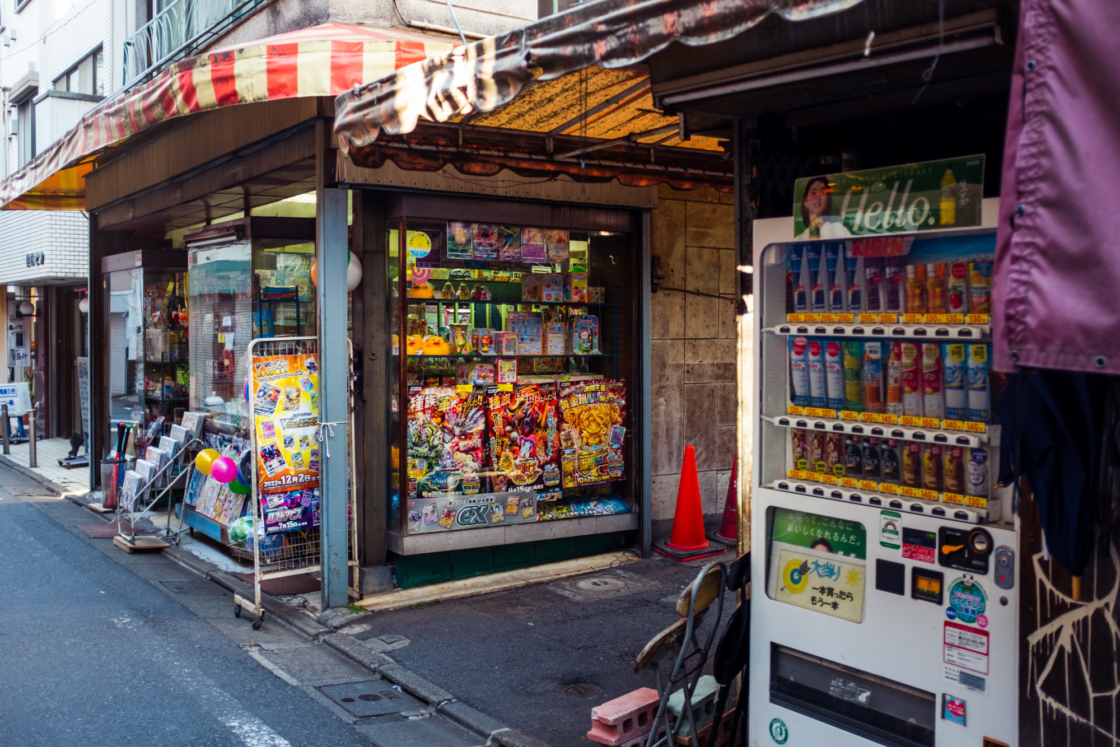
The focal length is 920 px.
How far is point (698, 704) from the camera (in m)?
4.60
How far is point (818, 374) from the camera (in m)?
4.33
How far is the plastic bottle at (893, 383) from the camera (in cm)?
409.4
